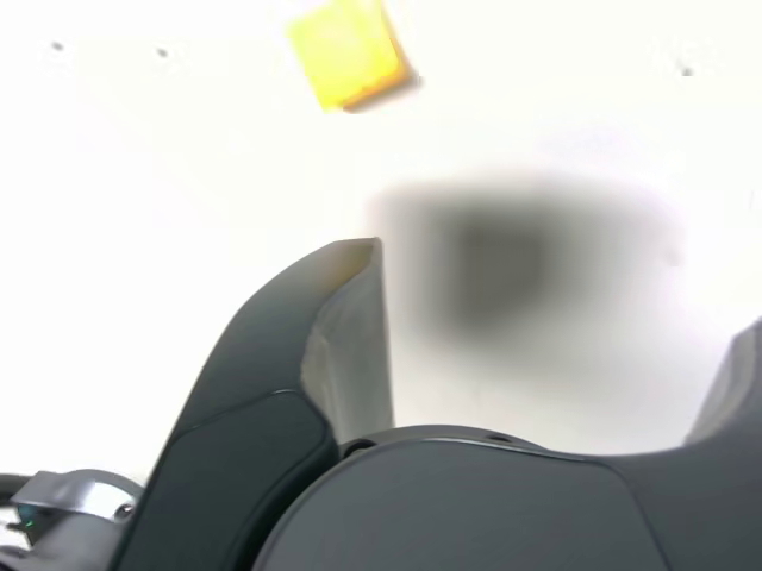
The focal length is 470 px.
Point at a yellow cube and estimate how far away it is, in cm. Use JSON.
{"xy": [345, 44], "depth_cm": 19.6}
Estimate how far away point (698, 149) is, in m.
0.230
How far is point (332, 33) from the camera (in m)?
0.195
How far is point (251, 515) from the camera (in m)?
0.060
